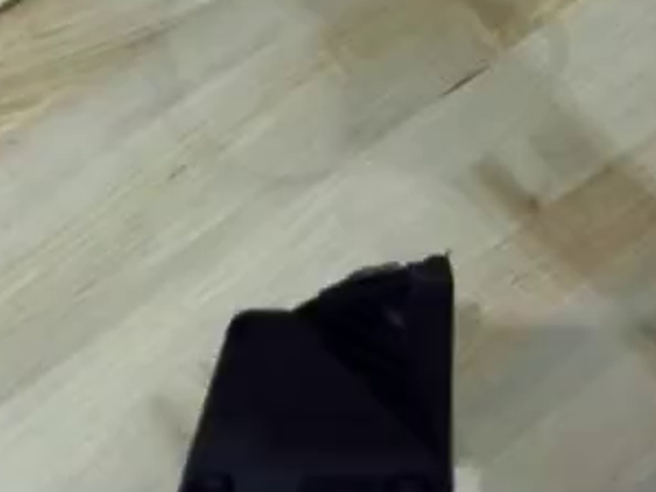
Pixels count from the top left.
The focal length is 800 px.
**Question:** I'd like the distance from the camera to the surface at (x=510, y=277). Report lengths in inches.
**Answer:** Approximately 17.2 inches.

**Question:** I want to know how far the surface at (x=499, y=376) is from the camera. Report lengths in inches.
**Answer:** It's 16.8 inches away.

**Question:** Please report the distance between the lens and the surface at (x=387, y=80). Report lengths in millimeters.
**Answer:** That's 474 millimeters.

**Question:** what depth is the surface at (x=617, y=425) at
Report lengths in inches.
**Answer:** That's 16.1 inches.

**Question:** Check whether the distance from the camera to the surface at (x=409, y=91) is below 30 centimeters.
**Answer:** nope

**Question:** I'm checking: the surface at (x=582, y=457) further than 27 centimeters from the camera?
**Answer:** yep

